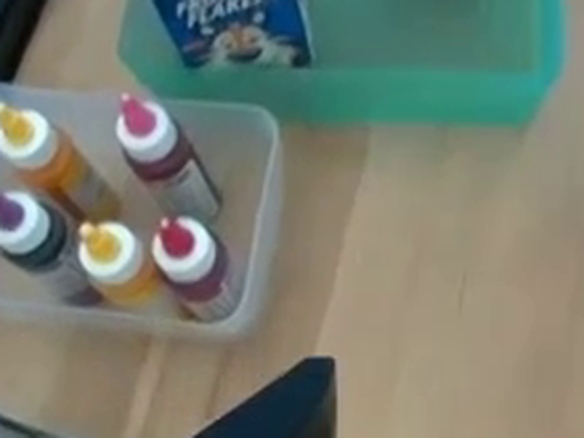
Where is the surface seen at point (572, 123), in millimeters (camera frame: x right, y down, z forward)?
(174, -59, 516)

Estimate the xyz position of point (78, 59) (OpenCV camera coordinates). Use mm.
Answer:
(-137, -104, 589)

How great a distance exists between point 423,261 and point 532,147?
0.099m

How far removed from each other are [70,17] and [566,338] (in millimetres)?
387

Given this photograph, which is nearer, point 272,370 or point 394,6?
point 272,370

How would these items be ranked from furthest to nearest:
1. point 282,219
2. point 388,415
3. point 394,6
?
point 394,6 > point 282,219 > point 388,415

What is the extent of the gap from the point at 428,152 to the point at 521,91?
0.071 m

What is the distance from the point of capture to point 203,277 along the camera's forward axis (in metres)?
0.422

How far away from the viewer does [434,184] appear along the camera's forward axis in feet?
1.687

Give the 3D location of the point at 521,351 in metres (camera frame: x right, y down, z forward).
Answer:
(0.129, 0.074, 0.466)

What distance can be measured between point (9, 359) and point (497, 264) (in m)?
0.286

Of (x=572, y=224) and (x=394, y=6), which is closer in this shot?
(x=572, y=224)

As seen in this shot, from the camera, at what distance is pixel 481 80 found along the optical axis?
0.470 m

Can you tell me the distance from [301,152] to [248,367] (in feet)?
0.449

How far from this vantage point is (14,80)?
588 millimetres

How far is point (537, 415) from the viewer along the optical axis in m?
0.451

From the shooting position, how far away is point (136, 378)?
0.496 meters

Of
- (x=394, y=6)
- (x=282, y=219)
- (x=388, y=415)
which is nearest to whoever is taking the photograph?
(x=388, y=415)

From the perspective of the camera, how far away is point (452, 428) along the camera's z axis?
1.496 ft

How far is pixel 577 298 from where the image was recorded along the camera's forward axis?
0.472 metres

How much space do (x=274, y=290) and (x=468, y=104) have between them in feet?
0.513

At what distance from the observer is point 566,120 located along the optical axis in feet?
1.697
